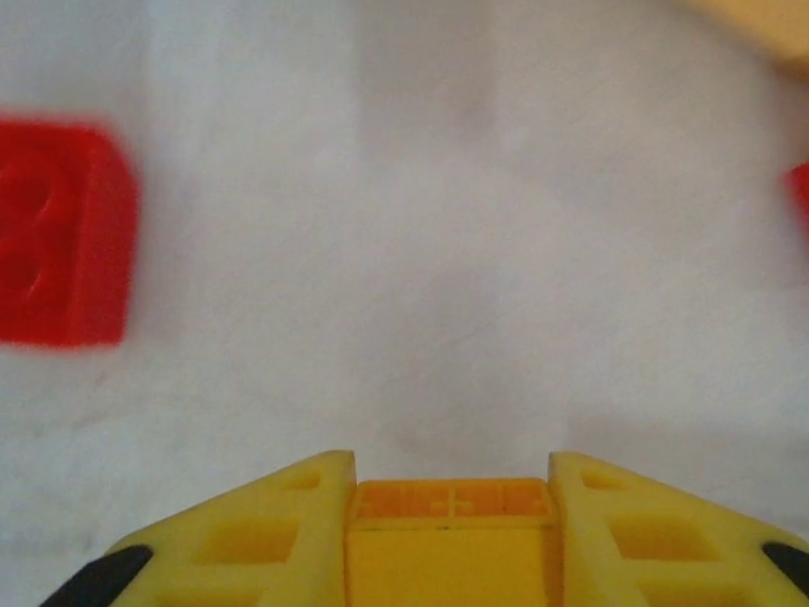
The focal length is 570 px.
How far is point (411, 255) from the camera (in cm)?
13.8
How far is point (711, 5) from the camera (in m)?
0.135
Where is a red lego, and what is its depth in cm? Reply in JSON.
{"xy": [64, 195], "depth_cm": 11.7}
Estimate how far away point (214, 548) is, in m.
0.070
